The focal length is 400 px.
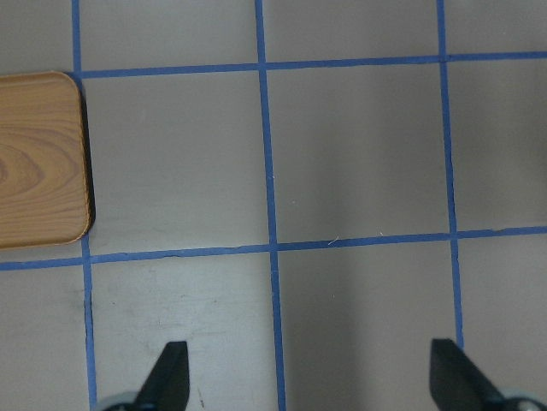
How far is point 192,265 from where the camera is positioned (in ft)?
1.694

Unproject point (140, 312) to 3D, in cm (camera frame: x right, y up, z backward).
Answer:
(-17.7, -13.9, -51.2)

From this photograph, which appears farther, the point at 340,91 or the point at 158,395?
the point at 340,91

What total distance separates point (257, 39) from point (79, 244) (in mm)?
356

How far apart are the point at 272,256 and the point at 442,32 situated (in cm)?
38.0

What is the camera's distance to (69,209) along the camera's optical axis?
50.8cm

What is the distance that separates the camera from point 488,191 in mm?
533

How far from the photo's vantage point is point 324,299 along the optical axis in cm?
52.2

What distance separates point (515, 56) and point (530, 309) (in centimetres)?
34.4

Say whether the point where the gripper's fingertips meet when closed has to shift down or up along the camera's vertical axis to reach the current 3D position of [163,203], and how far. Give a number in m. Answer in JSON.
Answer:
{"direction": "up", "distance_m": 0.060}

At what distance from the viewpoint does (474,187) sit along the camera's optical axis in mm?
533

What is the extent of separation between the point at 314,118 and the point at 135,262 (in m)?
0.301

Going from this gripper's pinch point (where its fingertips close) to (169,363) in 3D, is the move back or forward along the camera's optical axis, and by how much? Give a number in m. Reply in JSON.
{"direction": "back", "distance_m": 0.032}

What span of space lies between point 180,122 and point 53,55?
18.8 centimetres

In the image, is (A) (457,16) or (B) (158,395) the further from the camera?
(A) (457,16)

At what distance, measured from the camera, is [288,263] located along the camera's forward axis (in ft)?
1.709

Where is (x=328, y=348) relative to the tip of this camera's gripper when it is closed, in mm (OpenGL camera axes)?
(56, -131, -360)

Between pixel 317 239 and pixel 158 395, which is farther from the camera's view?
pixel 317 239

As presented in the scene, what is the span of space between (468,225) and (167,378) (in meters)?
0.504

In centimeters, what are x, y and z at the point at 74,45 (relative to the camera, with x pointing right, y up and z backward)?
(-26.6, 20.8, -51.7)

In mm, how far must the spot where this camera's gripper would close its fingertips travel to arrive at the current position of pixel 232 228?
367

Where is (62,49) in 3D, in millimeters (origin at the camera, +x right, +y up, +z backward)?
(-281, 204, -517)

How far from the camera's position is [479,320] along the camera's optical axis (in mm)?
529

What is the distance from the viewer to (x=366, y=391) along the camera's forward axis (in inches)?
20.51

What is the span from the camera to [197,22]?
0.524 metres
